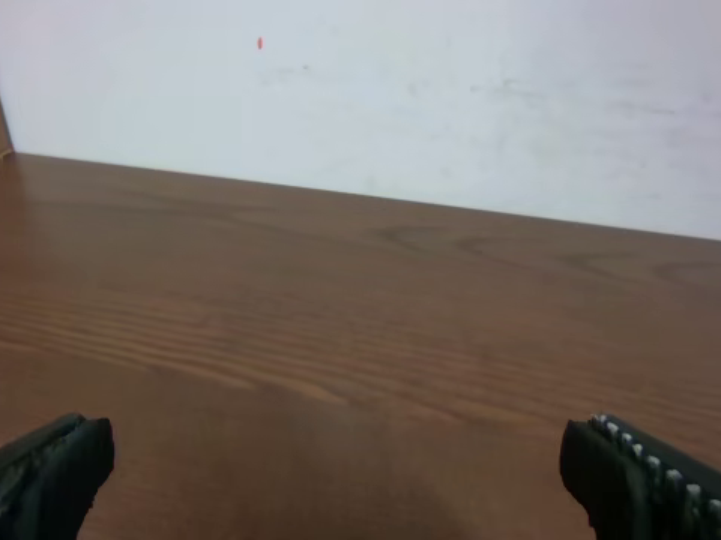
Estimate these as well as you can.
The actual distance between point <389, 36> and point <648, 308> is close to 37.5 cm.
A straight line from point <104, 140> to point <323, 65> would be 30.8 cm long.
Point <648, 212> appears at a camera distance of 59.3 cm.
The camera sees point <296, 356> at a depth of 35.4 cm.
